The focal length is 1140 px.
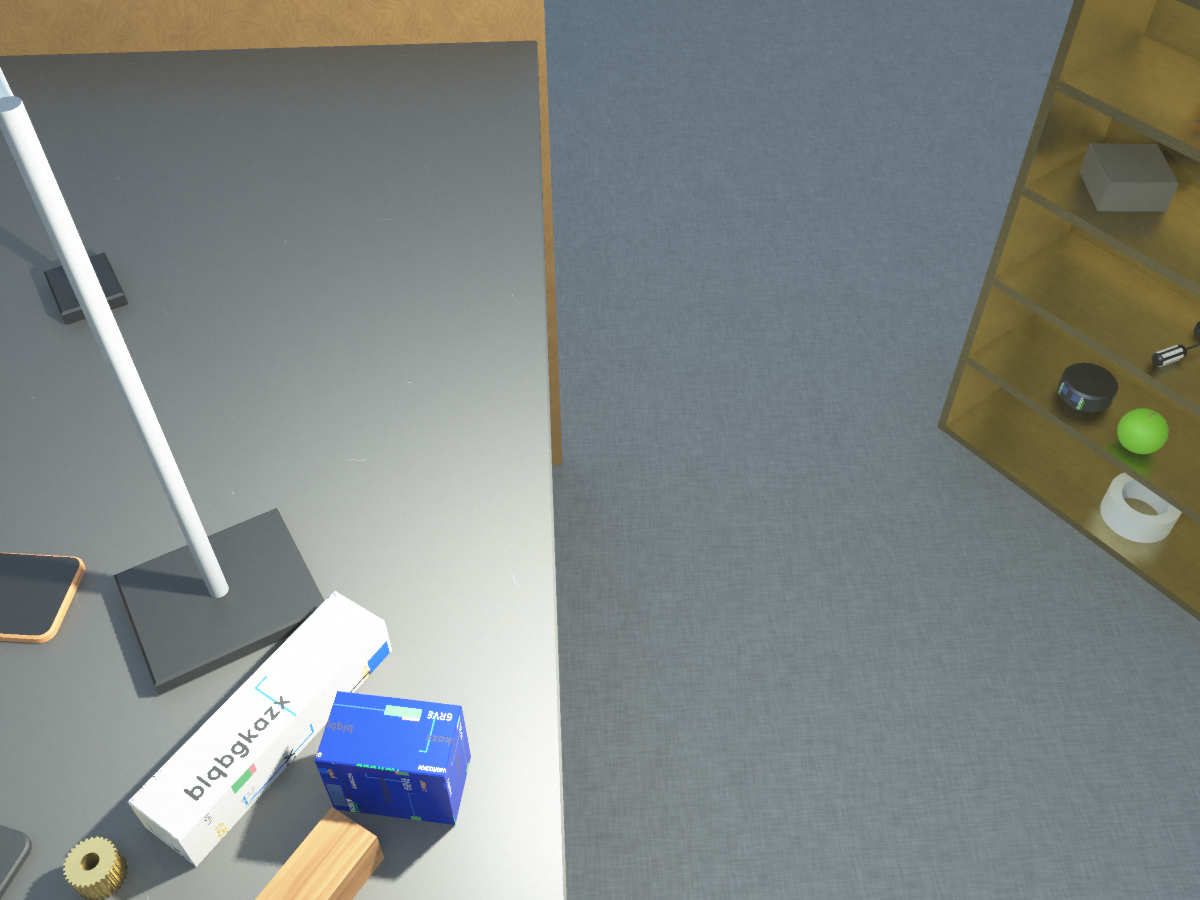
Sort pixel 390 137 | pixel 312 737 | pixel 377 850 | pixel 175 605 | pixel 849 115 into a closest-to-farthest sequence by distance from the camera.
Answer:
pixel 377 850 → pixel 312 737 → pixel 175 605 → pixel 390 137 → pixel 849 115

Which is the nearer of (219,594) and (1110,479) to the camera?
(219,594)

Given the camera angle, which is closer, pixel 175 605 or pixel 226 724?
pixel 226 724

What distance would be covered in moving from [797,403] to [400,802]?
147.7 cm

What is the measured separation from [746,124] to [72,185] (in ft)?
5.942

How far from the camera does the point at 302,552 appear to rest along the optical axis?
871mm

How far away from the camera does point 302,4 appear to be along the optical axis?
1338 millimetres

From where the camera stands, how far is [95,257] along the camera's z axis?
3.563 feet

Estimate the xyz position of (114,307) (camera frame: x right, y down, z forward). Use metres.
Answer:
(-0.451, -0.132, 1.056)

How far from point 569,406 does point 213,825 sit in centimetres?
141.1

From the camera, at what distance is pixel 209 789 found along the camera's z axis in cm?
70.1

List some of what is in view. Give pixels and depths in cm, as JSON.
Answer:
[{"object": "gear", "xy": [95, 868], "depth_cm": 68.5}]

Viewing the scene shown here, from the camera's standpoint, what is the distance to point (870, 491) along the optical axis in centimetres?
193.4

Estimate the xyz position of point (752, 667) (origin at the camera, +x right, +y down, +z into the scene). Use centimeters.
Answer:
(22.9, 32.6, 170.6)

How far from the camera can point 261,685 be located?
0.749 m

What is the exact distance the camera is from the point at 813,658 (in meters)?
1.716

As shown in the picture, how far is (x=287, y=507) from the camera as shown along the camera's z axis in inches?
35.45

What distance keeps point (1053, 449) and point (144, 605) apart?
161.1 centimetres
